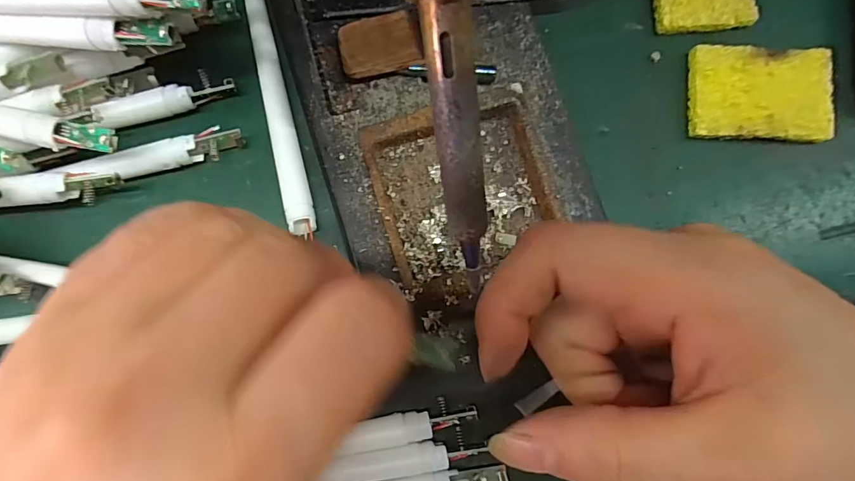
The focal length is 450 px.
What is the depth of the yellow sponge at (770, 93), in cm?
18.8
